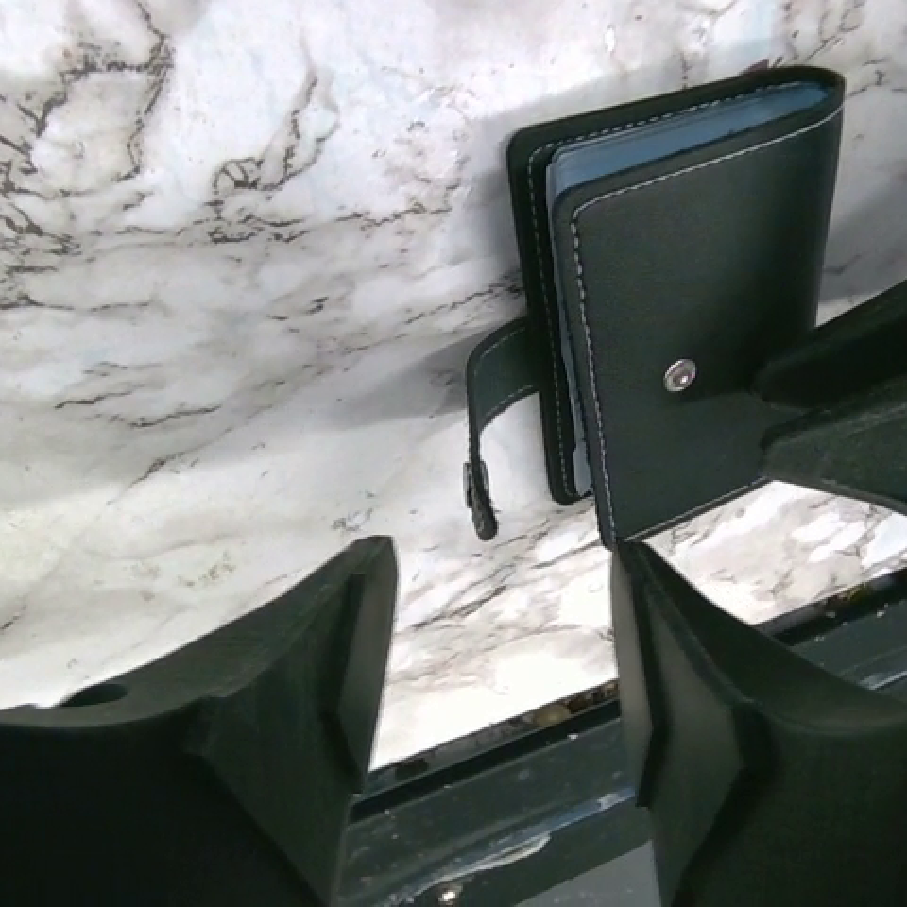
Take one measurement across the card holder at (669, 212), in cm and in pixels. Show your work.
Real span ≈ 10.9 cm
Edges: (611, 542), (677, 94)
Span in the image = √((677 − 611)² + (542 − 94)²) = 453 px
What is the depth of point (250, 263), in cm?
14.4
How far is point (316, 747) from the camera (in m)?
0.093
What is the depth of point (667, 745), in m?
0.087
